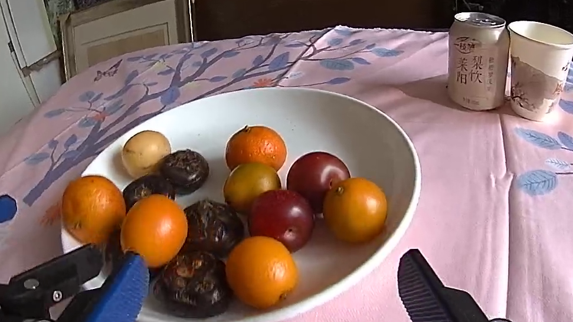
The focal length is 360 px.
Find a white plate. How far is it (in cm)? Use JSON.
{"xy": [313, 119], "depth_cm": 32.8}
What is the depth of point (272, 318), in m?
0.148
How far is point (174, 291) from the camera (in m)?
0.174
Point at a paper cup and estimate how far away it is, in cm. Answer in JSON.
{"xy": [542, 49], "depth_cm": 24.3}
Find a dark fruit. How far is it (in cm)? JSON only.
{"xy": [280, 214], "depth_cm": 19.8}
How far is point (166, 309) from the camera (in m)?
0.177
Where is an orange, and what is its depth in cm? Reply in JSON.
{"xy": [155, 223], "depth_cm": 18.3}
